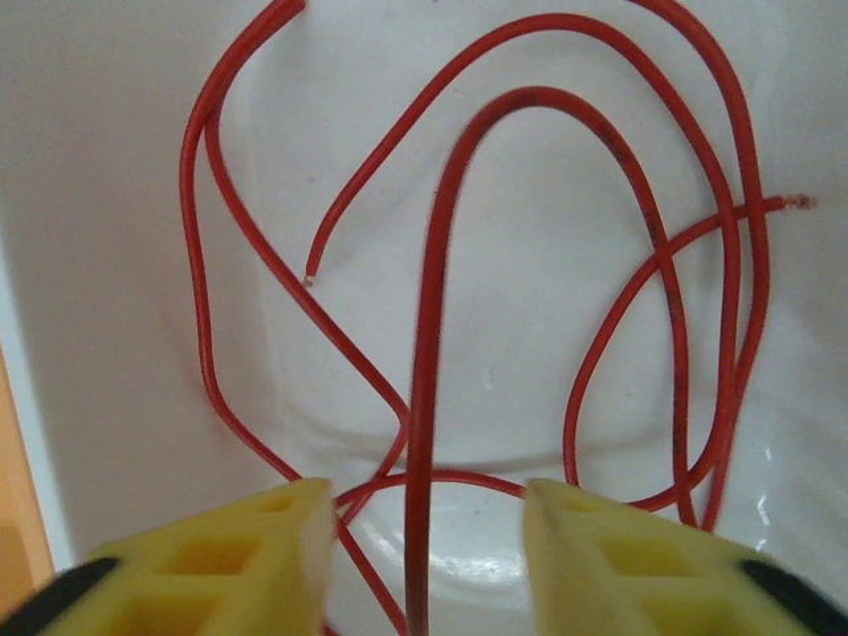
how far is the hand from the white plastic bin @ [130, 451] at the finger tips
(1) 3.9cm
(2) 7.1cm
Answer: (2)
